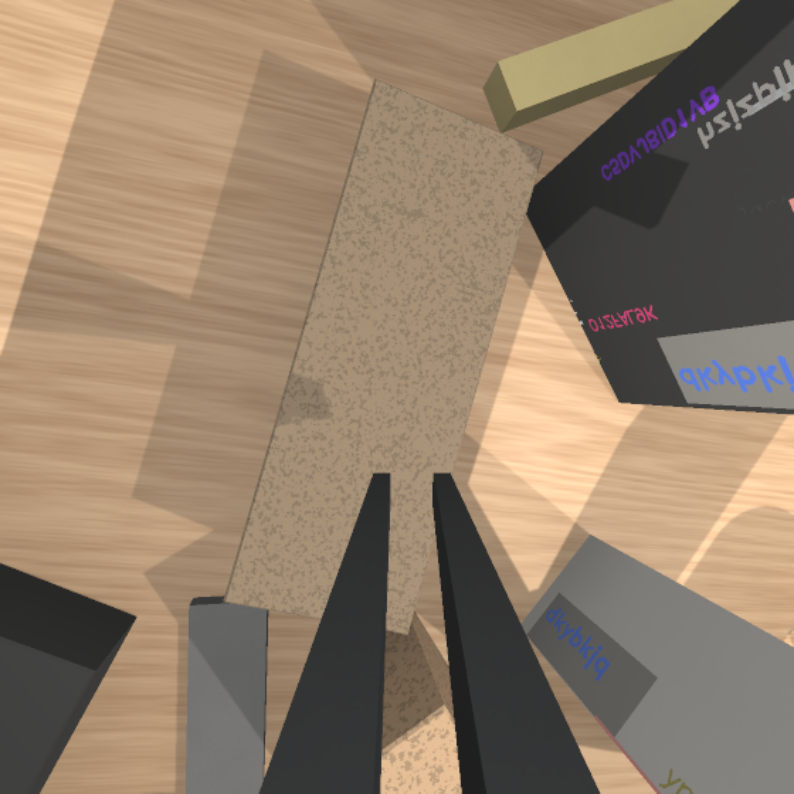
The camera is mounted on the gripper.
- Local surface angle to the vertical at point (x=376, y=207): 90°
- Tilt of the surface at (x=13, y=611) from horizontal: 90°
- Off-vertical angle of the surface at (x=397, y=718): 0°
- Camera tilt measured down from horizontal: 79°
